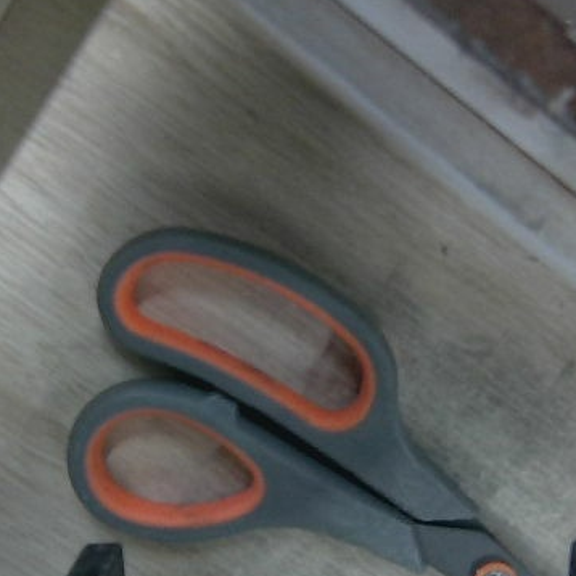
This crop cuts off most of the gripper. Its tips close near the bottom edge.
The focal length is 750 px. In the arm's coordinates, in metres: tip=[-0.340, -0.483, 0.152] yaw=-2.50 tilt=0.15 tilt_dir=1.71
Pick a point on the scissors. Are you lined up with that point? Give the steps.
Scissors: pixel (312, 467)
Going straight down, the gripper lands at: (348, 496)
Gap right in the picture ~ -0.009 m
Gap up in the picture ~ 0.007 m
Picture right, in the arm's axes = (cos(yaw), sin(yaw)) = (cos(-2.50), sin(-2.50)) = (-0.801, -0.598)
Picture up, in the arm's axes = (-sin(yaw), cos(yaw)) = (0.598, -0.801)
Move = gap right * picture right + gap up * picture up = -0.009 * (-0.801, -0.598) + 0.007 * (0.598, -0.801) = (0.011, 0.000) m
Target = tip + move = (-0.340, -0.483) + (0.011, 0.000) = (-0.329, -0.483) m
Distance to move = sqrt(0.011**2 + 0.000**2) = 0.011 m
Lined up (within 0.02 m)? 0.011 < 0.02, so yes
